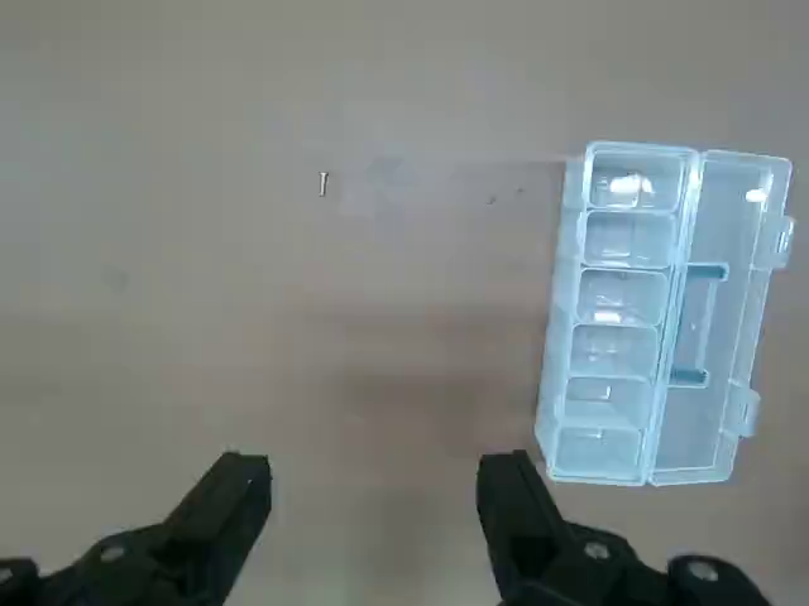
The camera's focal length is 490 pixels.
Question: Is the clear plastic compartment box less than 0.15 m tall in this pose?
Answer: yes

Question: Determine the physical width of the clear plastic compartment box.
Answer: 0.23 m

